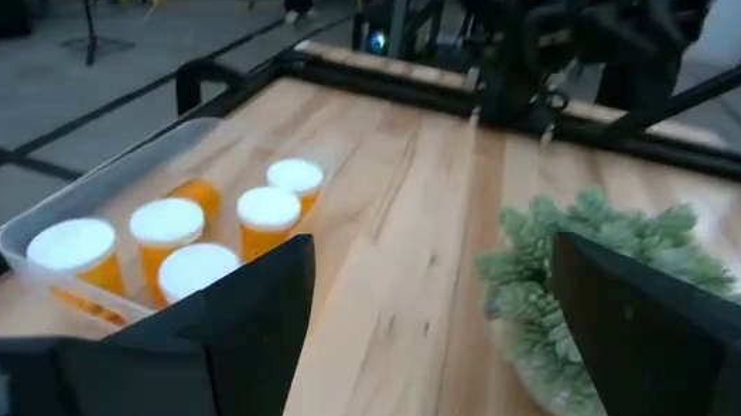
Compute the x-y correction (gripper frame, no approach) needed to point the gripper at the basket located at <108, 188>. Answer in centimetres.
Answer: Left 27.6 cm, down 9.9 cm
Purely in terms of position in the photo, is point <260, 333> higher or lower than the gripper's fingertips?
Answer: Lower
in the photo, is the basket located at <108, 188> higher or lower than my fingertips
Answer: Higher
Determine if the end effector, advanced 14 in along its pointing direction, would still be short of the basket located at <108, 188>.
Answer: No
